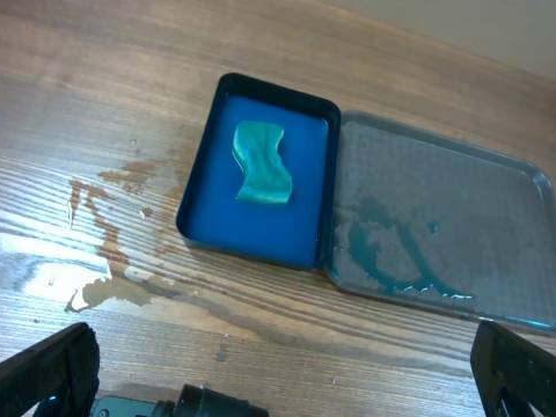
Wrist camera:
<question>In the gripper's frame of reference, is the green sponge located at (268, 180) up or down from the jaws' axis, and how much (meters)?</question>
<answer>The TCP, moving up or down in the tool frame to center on the green sponge located at (268, 180), needs to go 0.109 m down.</answer>
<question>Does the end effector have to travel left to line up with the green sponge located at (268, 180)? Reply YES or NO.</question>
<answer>YES</answer>
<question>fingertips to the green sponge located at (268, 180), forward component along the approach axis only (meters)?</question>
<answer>Roughly 0.385 m ahead of the tips.</answer>
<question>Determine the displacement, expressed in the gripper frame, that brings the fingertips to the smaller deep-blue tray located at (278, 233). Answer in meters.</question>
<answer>You'd move 0.009 m to the left, 0.172 m down and 0.356 m forward.</answer>
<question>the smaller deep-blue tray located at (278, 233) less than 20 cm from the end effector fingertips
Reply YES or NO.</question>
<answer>NO</answer>
